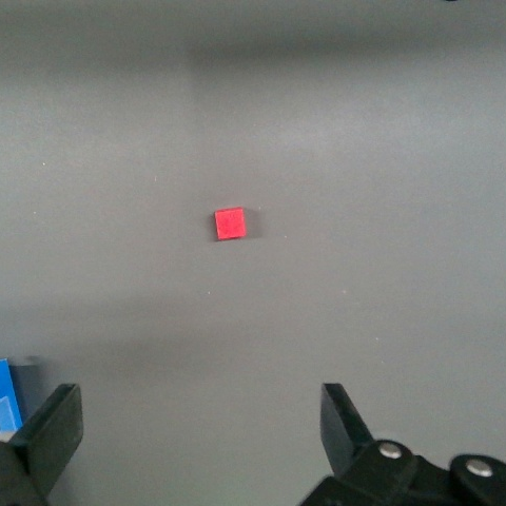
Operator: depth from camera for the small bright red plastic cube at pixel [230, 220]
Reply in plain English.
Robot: The range from the camera to the small bright red plastic cube at pixel [230, 220] is 21.4 inches.
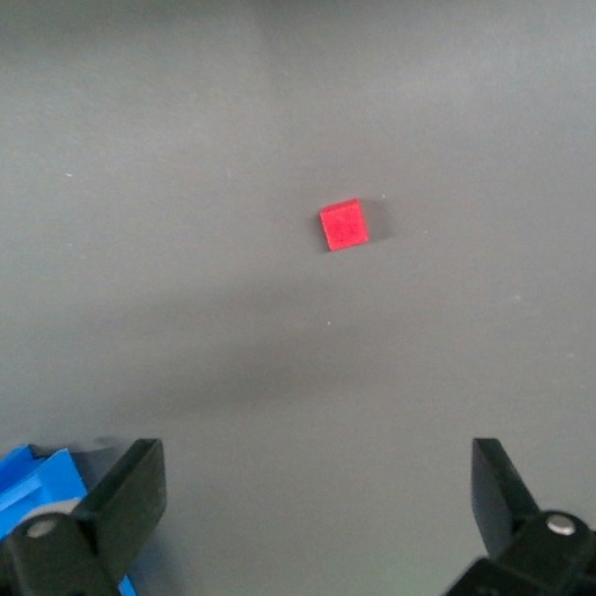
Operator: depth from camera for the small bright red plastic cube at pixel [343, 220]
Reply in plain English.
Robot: The range from the camera to the small bright red plastic cube at pixel [343, 220] is 19.1 inches.
